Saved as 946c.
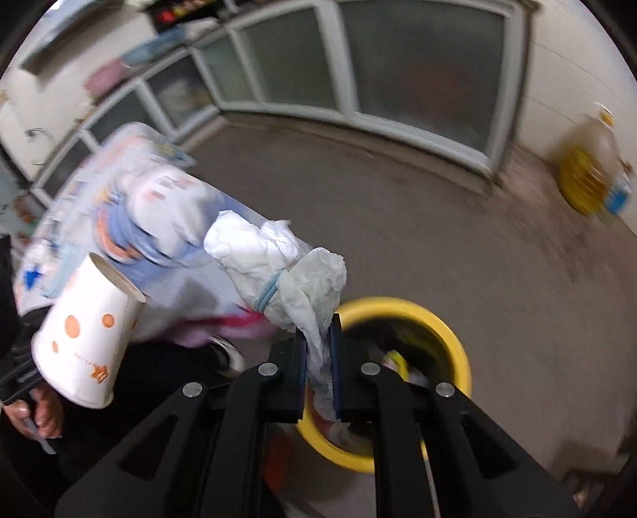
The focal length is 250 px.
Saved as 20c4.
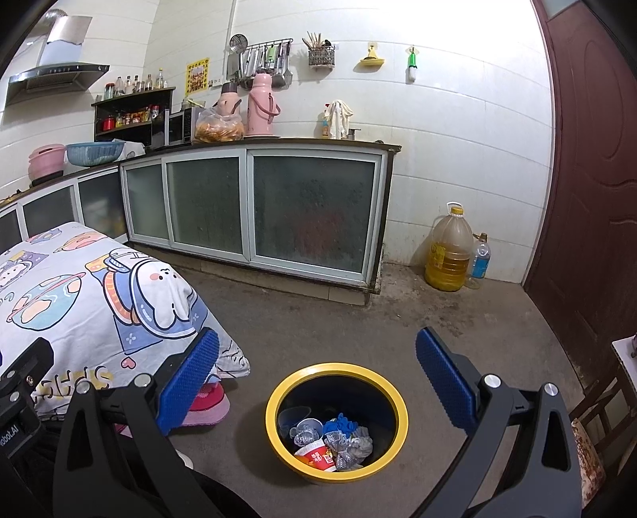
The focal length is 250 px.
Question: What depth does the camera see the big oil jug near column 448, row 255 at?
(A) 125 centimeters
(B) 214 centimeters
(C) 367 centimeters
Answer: A

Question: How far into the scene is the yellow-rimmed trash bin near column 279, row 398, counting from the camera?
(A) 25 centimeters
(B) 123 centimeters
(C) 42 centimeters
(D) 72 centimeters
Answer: C

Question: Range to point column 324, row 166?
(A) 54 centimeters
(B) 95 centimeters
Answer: B

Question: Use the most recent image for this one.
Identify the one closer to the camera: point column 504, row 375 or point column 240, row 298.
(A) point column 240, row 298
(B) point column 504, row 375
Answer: B

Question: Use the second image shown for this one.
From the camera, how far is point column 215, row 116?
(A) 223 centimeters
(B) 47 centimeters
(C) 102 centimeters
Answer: C

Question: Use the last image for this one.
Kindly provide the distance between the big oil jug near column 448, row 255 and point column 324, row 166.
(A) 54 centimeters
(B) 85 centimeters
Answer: B

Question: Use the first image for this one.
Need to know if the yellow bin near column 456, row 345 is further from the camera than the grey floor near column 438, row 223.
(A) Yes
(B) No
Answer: B

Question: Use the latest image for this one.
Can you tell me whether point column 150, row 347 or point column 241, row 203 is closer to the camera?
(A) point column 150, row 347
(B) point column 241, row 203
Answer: A

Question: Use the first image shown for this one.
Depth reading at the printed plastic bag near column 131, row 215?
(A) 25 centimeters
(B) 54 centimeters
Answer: A

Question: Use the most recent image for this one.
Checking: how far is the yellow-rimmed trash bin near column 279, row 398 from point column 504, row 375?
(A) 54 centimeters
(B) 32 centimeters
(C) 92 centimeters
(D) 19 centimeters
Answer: C

